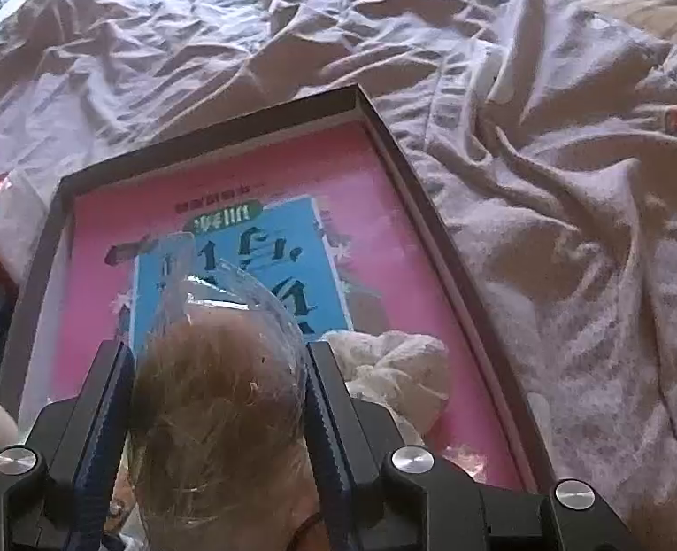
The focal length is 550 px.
<question>Distance from point [96, 502] to point [44, 116] (centimeters)?</question>
<answer>53.6 cm.</answer>
<question>please estimate depth for point [574, 530]
In centimeters, please.</question>
<answer>6.9 cm.</answer>
<question>Calculate the distance from point [574, 530] to point [316, 49]. In centimeters, please.</question>
<answer>43.3 cm.</answer>
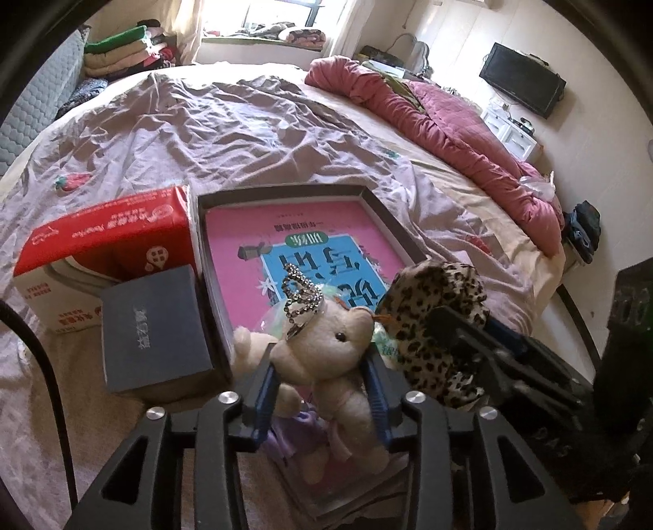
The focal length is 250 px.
<question>Distance from point [183, 401] to point [127, 316] (centimeters)?</question>
<answer>7.6 cm.</answer>
<question>please estimate depth for point [395, 443]
In centimeters, please.</question>
<answer>6.3 cm.</answer>
<question>Calculate the distance from point [125, 187] to point [395, 443]. In centimeters, please.</question>
<answer>37.8 cm.</answer>
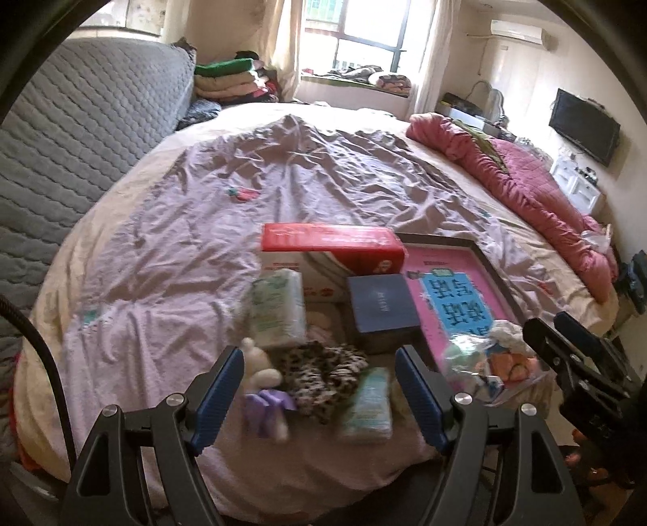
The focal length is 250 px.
<question>Distance from point [378, 373] to point [290, 427] (centimeters)?</question>
<answer>10.1 cm.</answer>
<question>please estimate depth for point [332, 339]
In centimeters, please.</question>
<answer>26.8 cm.</answer>
<question>Calculate the distance from point [371, 441] to point [332, 339]. In centimeters, please.</question>
<answer>11.8 cm.</answer>
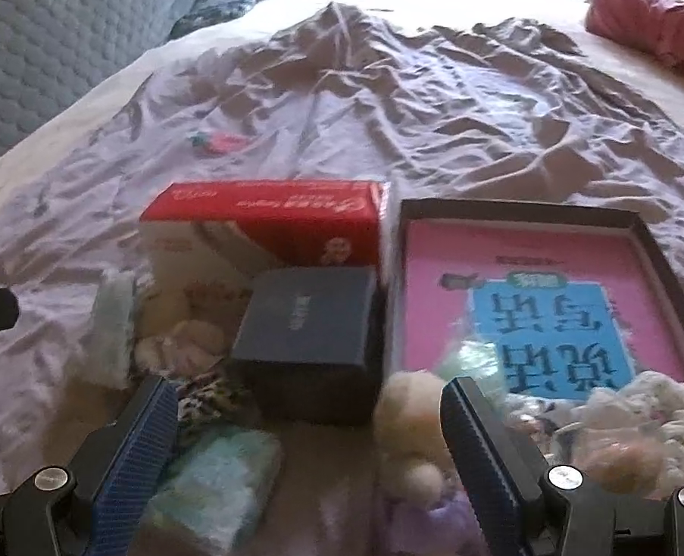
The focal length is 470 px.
<question>Distance from point [262, 413] to point [130, 428] (centimeters)?</question>
<answer>19.3 cm.</answer>
<question>please estimate depth for point [587, 74]
In centimeters, please.</question>
<answer>63.3 cm.</answer>
<question>Calculate the distance from point [329, 331] to point [502, 245]. In centimeters, please.</question>
<answer>18.7 cm.</answer>
